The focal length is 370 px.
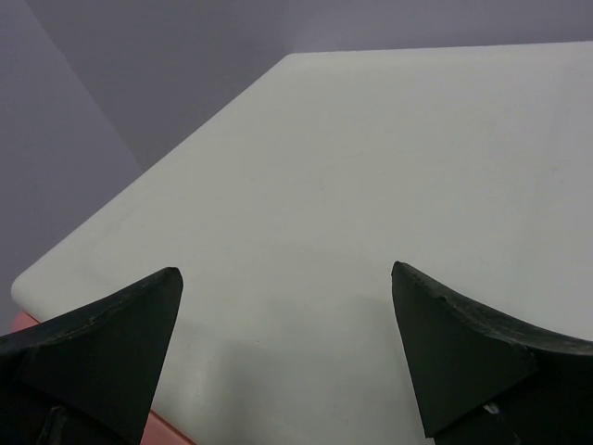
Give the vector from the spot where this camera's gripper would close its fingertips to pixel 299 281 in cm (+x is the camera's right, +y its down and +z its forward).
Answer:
(0.6, 0.9, 3.5)

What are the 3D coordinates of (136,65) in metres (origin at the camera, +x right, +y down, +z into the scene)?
(-0.260, -0.257, 0.583)

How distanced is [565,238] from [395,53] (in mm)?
262

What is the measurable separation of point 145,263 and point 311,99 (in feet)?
0.659

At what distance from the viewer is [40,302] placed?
0.736 ft

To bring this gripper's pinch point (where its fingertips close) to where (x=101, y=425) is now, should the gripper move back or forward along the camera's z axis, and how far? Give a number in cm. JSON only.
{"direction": "back", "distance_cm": 6.0}

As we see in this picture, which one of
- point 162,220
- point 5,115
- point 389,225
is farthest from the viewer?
point 5,115

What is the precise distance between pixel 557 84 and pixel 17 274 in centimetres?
81.4

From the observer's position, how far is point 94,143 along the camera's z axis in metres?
0.733

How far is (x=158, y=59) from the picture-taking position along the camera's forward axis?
1.802 ft

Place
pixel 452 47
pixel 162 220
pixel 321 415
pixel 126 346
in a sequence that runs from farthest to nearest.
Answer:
pixel 452 47 → pixel 162 220 → pixel 321 415 → pixel 126 346

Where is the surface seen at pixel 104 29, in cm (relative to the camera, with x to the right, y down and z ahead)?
(-29.9, -30.1, 55.7)

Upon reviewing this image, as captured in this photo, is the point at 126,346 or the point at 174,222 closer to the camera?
the point at 126,346

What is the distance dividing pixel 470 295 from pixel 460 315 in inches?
2.95

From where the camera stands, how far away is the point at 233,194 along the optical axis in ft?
0.830

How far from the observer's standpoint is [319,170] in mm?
248

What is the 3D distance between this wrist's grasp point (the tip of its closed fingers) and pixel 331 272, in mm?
41

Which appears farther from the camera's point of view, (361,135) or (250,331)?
(361,135)

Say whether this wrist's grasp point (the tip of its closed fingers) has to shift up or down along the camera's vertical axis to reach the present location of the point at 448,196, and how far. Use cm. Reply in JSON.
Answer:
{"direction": "up", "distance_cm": 3.5}

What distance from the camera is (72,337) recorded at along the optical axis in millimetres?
79

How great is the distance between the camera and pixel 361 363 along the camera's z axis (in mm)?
146

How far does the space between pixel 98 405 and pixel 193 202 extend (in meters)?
0.183

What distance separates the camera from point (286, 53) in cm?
43.5

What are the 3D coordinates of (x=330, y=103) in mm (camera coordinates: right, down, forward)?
(27, -105, 314)

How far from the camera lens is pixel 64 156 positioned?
27.05 inches

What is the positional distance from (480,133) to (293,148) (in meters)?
0.128
